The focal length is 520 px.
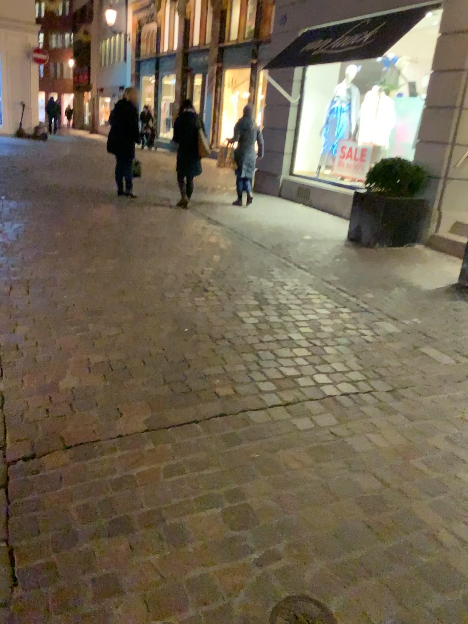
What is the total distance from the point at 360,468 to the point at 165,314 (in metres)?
1.76

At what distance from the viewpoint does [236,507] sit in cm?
181

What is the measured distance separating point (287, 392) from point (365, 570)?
1.08 metres

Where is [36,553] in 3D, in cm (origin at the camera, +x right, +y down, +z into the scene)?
(-60, 75, 157)

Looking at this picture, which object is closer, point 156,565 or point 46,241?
point 156,565

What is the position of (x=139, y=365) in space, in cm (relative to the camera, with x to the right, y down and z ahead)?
(-50, 32, 272)

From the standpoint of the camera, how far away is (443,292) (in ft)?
15.6

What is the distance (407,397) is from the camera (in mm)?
2707

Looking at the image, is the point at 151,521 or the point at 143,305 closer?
the point at 151,521

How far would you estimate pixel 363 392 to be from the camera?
269 centimetres

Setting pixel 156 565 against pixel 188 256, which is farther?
pixel 188 256

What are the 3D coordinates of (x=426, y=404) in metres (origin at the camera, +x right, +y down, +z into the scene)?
(0.99, 0.51, 2.65)

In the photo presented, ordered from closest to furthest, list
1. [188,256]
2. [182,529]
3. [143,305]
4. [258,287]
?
[182,529], [143,305], [258,287], [188,256]

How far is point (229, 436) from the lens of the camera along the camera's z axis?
2203 millimetres

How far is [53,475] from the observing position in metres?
1.90

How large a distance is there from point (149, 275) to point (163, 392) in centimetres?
185

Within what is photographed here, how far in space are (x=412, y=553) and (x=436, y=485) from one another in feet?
1.36

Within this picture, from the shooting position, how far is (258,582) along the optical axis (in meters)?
1.52

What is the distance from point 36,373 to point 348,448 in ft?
5.07

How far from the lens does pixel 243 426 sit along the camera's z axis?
2.28m

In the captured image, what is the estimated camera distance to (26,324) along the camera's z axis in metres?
3.15

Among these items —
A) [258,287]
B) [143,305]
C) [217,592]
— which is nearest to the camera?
[217,592]

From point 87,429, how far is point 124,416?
170 mm
